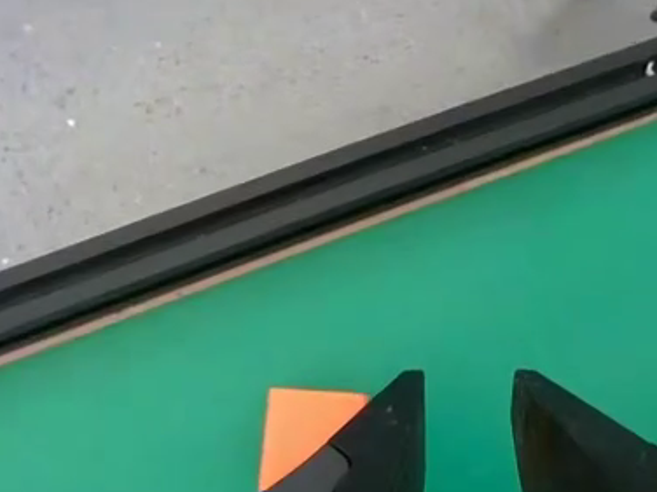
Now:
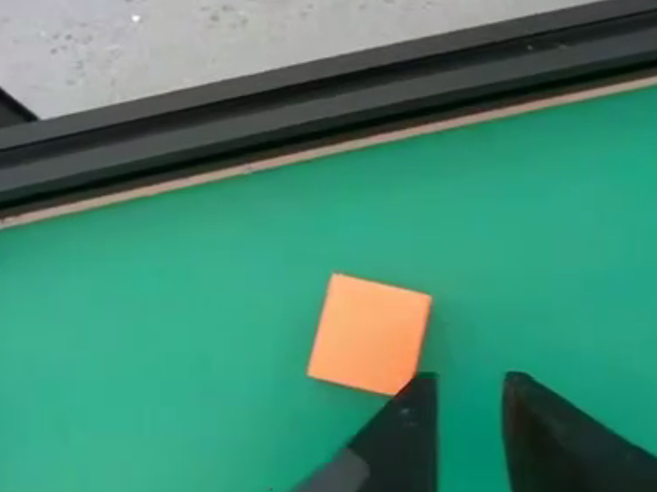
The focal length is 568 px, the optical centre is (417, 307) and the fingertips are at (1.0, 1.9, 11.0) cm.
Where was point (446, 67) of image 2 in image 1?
[353, 176]
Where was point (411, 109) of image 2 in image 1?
[326, 218]
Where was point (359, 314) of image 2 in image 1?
[298, 422]
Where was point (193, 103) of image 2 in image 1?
[130, 239]
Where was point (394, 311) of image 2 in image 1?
[331, 414]
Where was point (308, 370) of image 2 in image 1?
[259, 478]
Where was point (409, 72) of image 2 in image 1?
[319, 185]
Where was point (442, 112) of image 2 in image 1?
[355, 216]
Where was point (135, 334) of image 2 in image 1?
[84, 471]
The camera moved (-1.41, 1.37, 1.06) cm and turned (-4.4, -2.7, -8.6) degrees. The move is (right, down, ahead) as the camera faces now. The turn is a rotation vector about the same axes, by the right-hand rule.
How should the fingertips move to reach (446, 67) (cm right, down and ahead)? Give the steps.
In image 1: (353, 176)
Lens distortion: small
Corrected for the turn = (353, 176) rotated by (4.4, 2.7, 8.6) degrees = (403, 124)
Parallax in y = 124 − 67 = 57 px
Pixels from centre = 124 − 307 = -183 px
Depth = (focal length × move down − pixels from centre × move ahead) ÷ parallax = (568 × 1.37 − (-183) × 1.06) ÷ 57 = (778.16 − (-193.98)) ÷ 57 = 972.14 ÷ 57 = 17.1 cm
Right of the camera = (x − centre x) × depth ÷ focal length = (446 − 417) × 17.1 ÷ 568 = 0.9 cm
Down from the camera = (y − centre y) × depth ÷ focal length = (67 − 307) × 17.1 ÷ 568 = -7.2 cm
Offset = (right, down, depth) − fingertips = (0.9, -7.2, 17.1) − (1.0, 1.9, 11.0) = (-0.1, -9.1, 6.1) cm
Between the fingers? no
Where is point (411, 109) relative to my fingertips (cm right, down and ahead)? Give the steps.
In image 1: (326, 218)
Lens distortion: small
Corrected for the turn = (326, 218) rotated by (4.4, 2.7, 8.6) degrees = (370, 163)
Parallax in y = 163 − 109 = 54 px
Pixels from centre = 163 − 307 = -144 px
Depth = (focal length × move down − pixels from centre × move ahead) ÷ parallax = (568 × 1.37 − (-144) × 1.06) ÷ 54 = (778.16 − (-152.64)) ÷ 54 = 930.8 ÷ 54 = 17.2 cm
Right of the camera = (x − centre x) × depth ÷ focal length = (411 − 417) × 17.2 ÷ 568 = -0.2 cm
Down from the camera = (y − centre y) × depth ÷ focal length = (109 − 307) × 17.2 ÷ 568 = -6.0 cm
Offset = (right, down, depth) − fingertips = (-0.2, -6.0, 17.2) − (1.0, 1.9, 11.0) = (-1.2, -7.9, 6.2) cm
Between the fingers? no
